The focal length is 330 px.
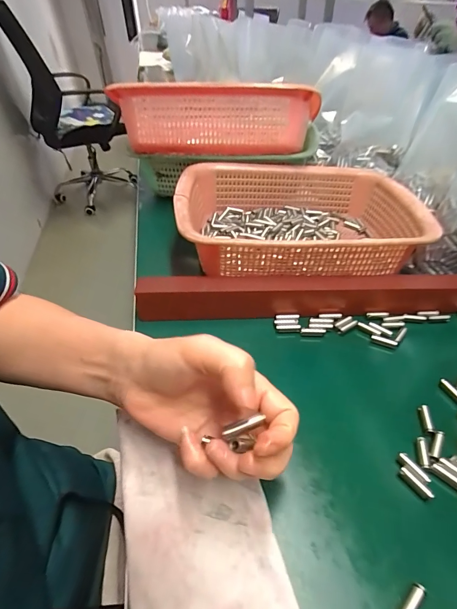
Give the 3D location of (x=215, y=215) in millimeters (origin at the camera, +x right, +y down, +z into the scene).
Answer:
(-16, -126, 496)

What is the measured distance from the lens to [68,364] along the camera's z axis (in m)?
0.251

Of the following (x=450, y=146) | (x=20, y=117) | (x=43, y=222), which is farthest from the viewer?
(x=43, y=222)

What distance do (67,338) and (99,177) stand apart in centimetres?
247.5

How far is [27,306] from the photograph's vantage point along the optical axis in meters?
0.297

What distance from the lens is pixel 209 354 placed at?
0.176 metres

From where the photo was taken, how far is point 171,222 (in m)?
0.601

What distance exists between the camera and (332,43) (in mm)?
639

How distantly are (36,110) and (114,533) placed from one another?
235.4 cm

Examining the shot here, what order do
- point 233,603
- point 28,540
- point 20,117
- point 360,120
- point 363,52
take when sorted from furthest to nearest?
point 20,117
point 363,52
point 360,120
point 28,540
point 233,603

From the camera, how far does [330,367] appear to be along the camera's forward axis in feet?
2.257

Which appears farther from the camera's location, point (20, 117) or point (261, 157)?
point (20, 117)

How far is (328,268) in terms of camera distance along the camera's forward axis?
1.210ft

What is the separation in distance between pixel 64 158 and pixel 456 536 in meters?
2.591

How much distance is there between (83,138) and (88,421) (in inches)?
81.80

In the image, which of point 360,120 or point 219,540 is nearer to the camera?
point 219,540

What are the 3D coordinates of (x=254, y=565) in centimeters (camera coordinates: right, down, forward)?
(1.6, 15.4, 18.0)

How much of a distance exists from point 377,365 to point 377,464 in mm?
186

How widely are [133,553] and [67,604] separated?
0.133 meters

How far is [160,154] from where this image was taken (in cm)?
50.4

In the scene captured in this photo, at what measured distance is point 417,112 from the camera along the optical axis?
444 millimetres

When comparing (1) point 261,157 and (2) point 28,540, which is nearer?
(2) point 28,540

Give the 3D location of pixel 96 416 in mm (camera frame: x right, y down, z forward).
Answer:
(-204, 179, 523)
